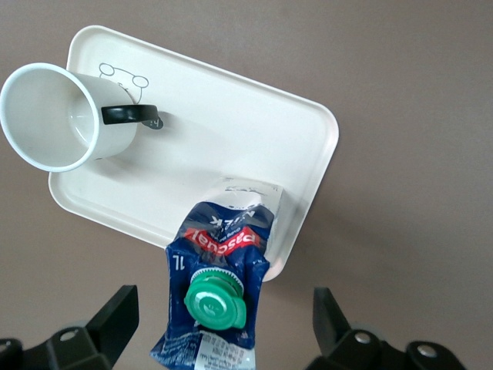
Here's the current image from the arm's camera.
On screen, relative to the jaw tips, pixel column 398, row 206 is higher.
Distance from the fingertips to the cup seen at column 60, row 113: 0.291 metres.
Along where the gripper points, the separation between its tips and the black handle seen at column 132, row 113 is 0.129 metres.
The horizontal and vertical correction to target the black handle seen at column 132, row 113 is 0.096 metres to the left and 0.113 metres up.
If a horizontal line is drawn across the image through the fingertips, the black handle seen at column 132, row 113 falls above it.
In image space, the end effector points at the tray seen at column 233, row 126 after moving up.
